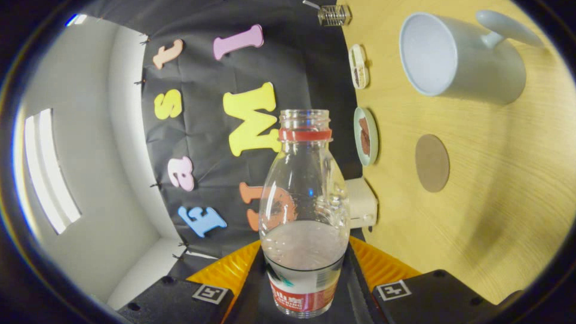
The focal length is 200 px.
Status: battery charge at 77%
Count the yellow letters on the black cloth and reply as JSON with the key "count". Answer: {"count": 2}
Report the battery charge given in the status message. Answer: 77%
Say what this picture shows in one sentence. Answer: A gripper with orange-yellow fingers is at a clear plastic bottle, with a wooden table on one side and colorful letters on a black cloth on the other.
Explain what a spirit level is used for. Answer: A spirit level is used to check whether a surface is perfectly horizontal or vertical.
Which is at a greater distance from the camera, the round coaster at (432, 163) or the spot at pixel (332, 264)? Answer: the round coaster at (432, 163)
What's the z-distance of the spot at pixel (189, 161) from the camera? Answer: approximately 1079 millimeters
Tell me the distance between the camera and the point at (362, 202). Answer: approximately 555 millimeters
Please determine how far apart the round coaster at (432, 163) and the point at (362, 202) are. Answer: approximately 334 millimeters
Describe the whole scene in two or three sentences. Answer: A wide-angle view shows an open clear bottle with a red ring around its neck between the fingers of a gripper. On the right is a light wooden table with a pale mug, a flat brown disc and a few small items. On the left, colorful letters are spread over a black cloth beside a pale wall or ceiling area with a bright light.
